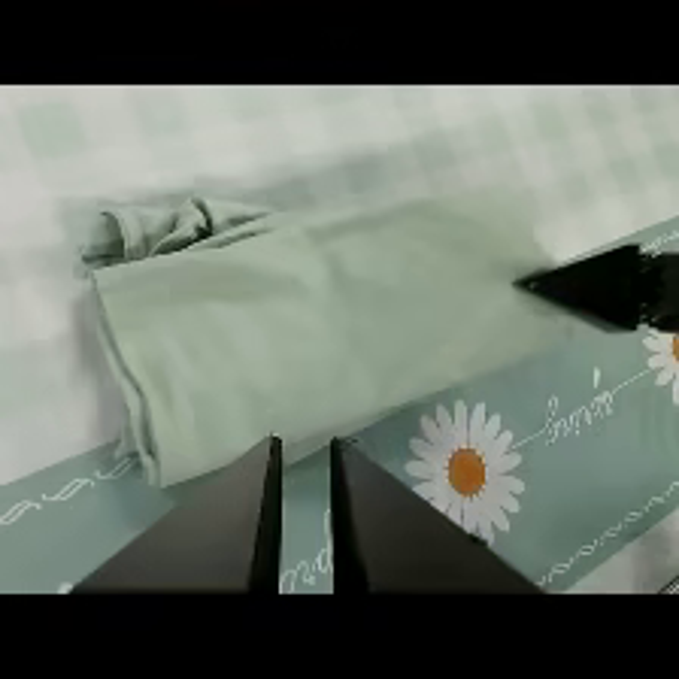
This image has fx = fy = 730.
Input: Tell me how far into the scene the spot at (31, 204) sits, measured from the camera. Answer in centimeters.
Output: 48 cm.
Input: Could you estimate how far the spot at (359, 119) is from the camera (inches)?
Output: 24 in.
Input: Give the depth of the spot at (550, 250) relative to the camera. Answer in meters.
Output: 0.68 m.
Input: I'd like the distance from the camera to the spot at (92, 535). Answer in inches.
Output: 18 in.
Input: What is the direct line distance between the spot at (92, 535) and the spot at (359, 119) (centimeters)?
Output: 39 cm.
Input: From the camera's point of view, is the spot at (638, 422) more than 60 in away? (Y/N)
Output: N.
